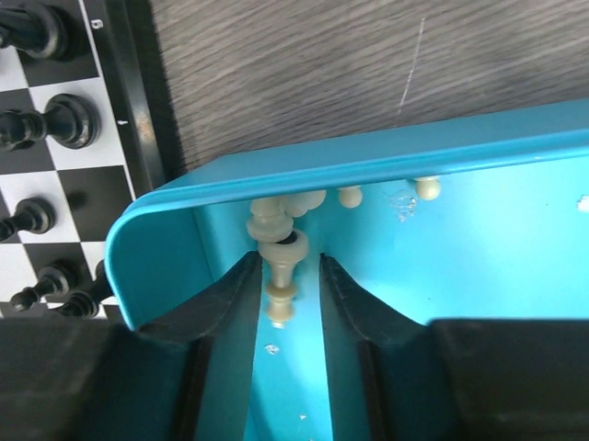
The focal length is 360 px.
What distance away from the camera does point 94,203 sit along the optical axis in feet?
0.478

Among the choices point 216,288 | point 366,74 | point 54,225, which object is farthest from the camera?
point 54,225

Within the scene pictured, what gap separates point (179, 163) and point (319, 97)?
6.3 cm

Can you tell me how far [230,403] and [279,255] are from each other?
6.8 centimetres

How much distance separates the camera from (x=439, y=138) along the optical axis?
9.3 centimetres

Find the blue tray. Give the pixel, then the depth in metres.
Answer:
[460,238], 0.136 metres

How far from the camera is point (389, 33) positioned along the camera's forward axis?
11.8 cm

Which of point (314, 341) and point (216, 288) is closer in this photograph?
point (216, 288)

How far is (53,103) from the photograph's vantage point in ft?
0.409

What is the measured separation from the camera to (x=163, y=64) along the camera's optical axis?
13.6 cm

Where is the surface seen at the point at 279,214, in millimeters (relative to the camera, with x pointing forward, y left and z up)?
(132, 6, 2)

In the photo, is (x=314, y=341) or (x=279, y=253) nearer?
(x=279, y=253)

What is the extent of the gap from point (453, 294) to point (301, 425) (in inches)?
4.24

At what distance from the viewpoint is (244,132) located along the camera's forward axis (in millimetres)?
140

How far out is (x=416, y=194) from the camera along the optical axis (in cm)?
13.3

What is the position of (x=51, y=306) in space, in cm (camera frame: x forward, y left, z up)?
(17.3, 11.9, -4.2)

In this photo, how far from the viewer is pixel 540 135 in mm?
74

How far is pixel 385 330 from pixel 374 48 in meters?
0.094
